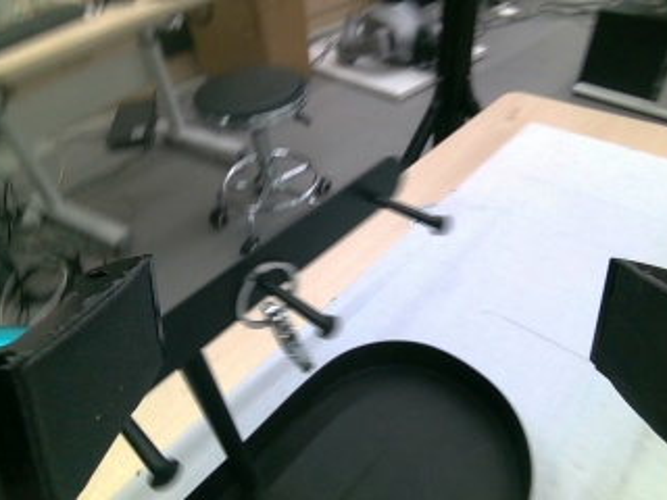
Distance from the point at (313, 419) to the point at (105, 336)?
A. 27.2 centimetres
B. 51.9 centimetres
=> A. 27.2 centimetres
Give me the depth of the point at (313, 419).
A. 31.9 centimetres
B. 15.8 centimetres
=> A. 31.9 centimetres
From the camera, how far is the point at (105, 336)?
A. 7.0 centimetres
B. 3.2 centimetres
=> A. 7.0 centimetres
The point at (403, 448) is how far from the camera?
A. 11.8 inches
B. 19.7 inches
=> A. 11.8 inches
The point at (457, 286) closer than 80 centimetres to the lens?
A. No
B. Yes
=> B. Yes
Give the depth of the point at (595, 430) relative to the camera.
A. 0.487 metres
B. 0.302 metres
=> B. 0.302 metres
